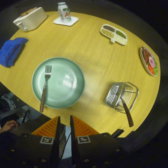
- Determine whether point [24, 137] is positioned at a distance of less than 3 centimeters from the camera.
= nope
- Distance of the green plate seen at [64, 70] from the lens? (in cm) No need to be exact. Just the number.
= 28
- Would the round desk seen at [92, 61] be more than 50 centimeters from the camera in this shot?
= nope
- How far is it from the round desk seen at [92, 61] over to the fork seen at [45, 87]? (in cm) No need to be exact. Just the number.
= 22
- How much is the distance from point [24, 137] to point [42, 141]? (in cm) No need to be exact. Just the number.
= 2
